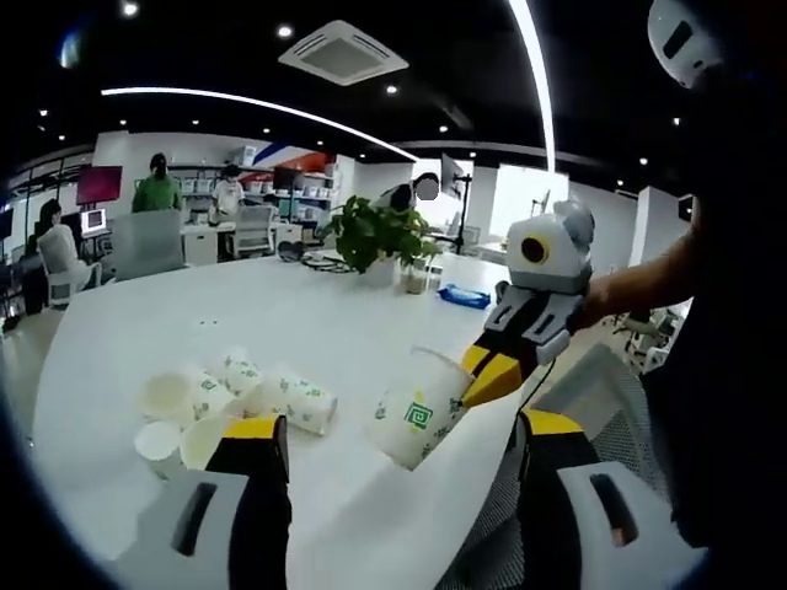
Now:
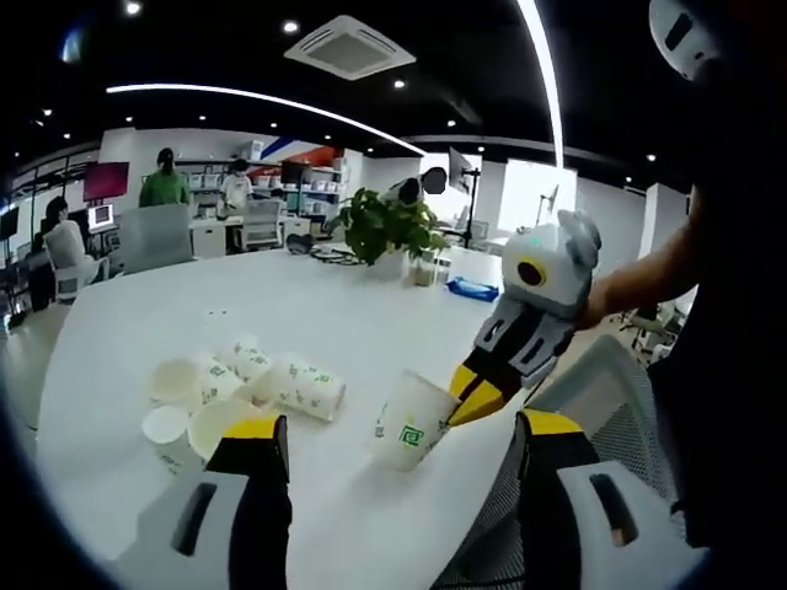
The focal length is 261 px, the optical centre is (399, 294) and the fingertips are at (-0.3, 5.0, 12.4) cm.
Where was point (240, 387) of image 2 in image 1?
[231, 402]
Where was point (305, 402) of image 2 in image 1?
[297, 416]
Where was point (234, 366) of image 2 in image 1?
[225, 380]
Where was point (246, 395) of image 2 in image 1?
[237, 409]
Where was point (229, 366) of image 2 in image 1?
[220, 380]
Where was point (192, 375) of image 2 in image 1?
[183, 389]
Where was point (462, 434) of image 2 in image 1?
[460, 444]
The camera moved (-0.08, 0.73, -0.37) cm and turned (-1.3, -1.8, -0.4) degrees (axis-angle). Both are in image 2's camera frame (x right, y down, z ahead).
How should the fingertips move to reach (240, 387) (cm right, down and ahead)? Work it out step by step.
In image 1: (231, 402)
Lens distortion: too large to triangulate
Estimated depth ~ 24.6 cm
Right of the camera ~ -18.4 cm
Down from the camera ~ 10.8 cm
From the fingertips = (right, down, depth) - fingertips = (-18.4, 10.8, 24.6) - (-0.3, 5.0, 12.4) = (-18.1, 5.8, 12.2) cm
Would the fingertips close on that exact spot? no
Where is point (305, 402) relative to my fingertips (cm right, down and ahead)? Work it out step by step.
In image 1: (297, 416)
Lens distortion: too large to triangulate
Estimated depth ~ 26.4 cm
Right of the camera ~ -10.7 cm
Down from the camera ~ 12.3 cm
From the fingertips = (right, down, depth) - fingertips = (-10.7, 12.3, 26.4) - (-0.3, 5.0, 12.4) = (-10.4, 7.3, 14.0) cm
Would the fingertips close on that exact spot? no
